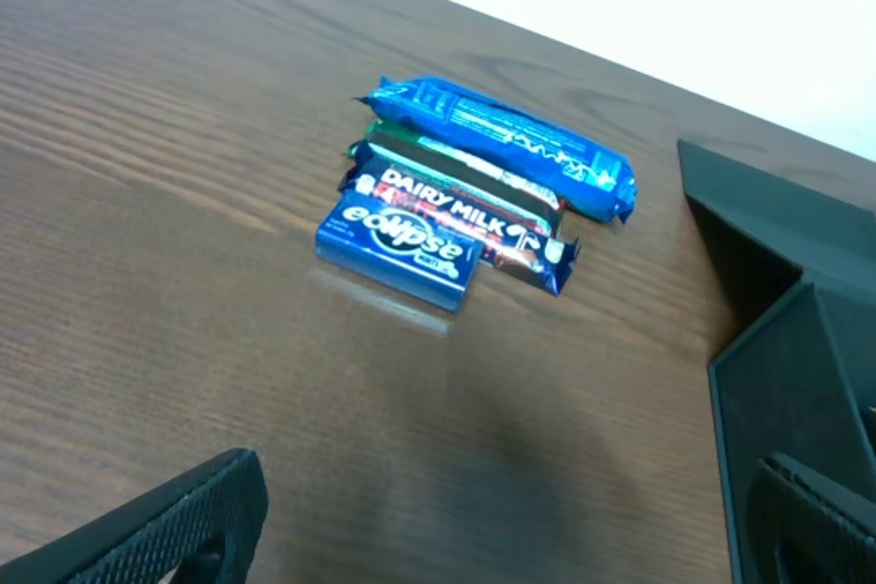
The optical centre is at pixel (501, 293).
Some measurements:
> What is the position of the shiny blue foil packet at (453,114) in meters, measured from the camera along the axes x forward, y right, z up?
0.322, -0.030, 0.109
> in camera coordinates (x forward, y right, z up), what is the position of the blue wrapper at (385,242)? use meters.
0.262, -0.058, 0.024
